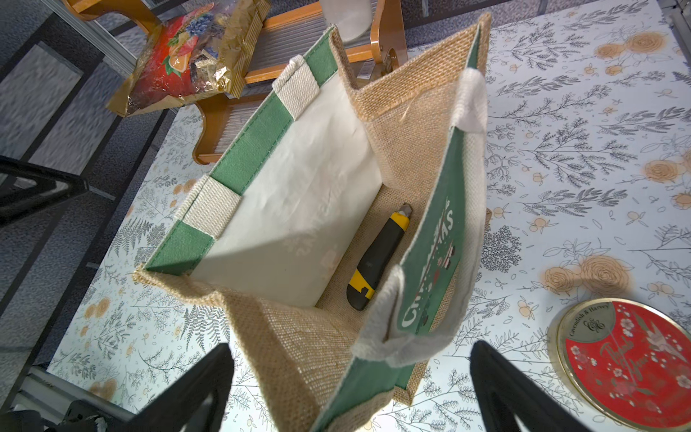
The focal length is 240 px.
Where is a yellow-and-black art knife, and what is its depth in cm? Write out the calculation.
Position in the image: (377, 257)
Edges: (352, 306), (404, 204)
Size in the image = √((404 - 352)² + (306 - 204)²) = 114 px
True size ≈ 16.3 cm
Depth = focal length × true size / size in the image = 240 × 16.3 / 114 = 34.3 cm
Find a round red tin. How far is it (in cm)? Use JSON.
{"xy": [628, 359], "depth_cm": 21.4}
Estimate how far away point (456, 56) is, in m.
0.169
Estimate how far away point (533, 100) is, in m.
0.380
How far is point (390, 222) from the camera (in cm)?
37.1
